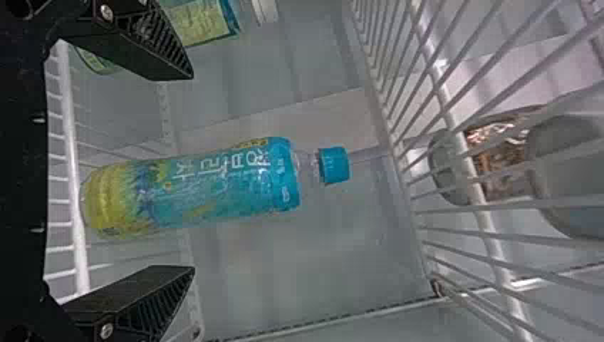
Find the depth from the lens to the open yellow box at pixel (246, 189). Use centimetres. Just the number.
no open yellow box in this image
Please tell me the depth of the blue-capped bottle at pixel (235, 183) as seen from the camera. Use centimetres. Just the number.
23.1
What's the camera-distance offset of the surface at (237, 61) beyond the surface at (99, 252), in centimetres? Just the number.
10.6
